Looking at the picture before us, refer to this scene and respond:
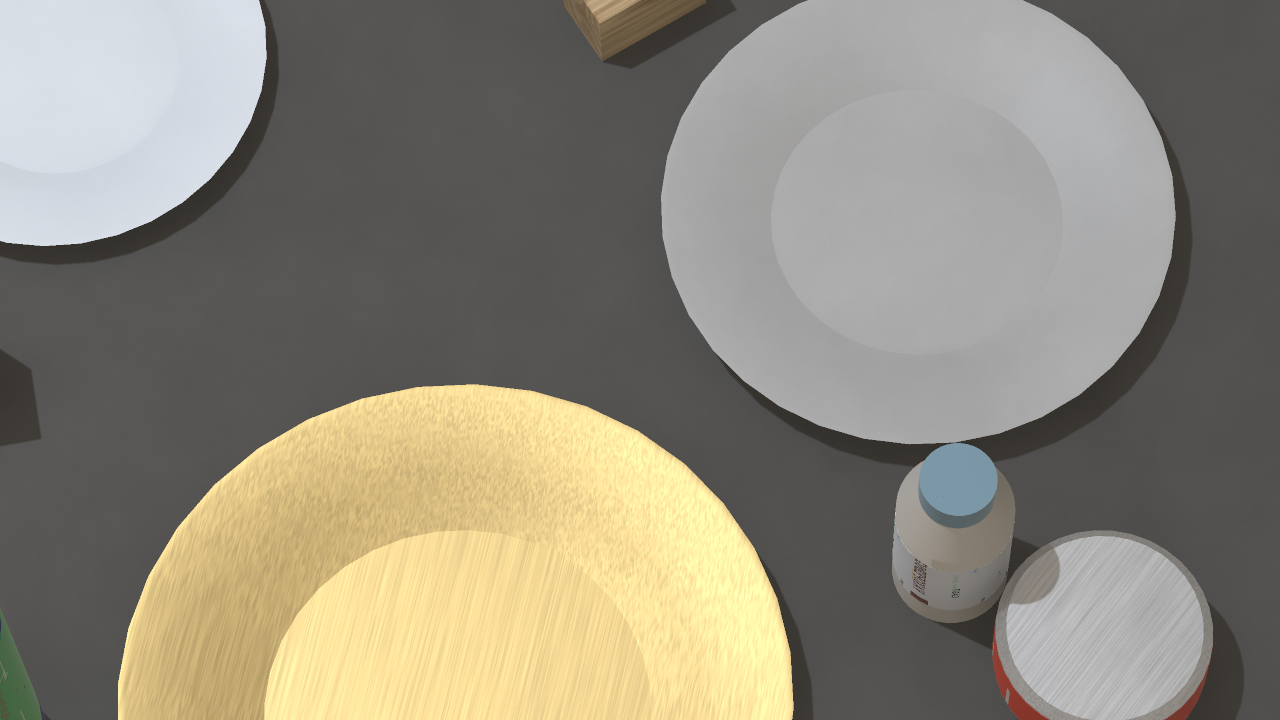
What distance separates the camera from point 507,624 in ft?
6.374

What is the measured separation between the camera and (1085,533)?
1922mm

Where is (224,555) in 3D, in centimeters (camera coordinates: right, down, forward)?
(-16.6, 7.8, 194.5)

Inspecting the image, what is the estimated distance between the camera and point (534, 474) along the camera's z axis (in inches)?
77.14

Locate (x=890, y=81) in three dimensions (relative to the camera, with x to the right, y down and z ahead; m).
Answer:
(0.104, -0.116, 2.032)

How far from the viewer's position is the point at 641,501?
1.950m

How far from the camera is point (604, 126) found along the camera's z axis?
2033 millimetres

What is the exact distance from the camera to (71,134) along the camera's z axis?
2.033 meters

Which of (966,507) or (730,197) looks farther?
(730,197)

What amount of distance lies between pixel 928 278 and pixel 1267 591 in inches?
7.47

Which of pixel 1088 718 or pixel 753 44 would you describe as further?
pixel 753 44

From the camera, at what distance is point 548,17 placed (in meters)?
2.054

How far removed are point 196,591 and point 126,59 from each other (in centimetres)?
24.6

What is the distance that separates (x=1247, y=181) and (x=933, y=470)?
235mm

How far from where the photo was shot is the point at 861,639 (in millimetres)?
1941

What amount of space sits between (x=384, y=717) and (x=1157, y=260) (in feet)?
1.197
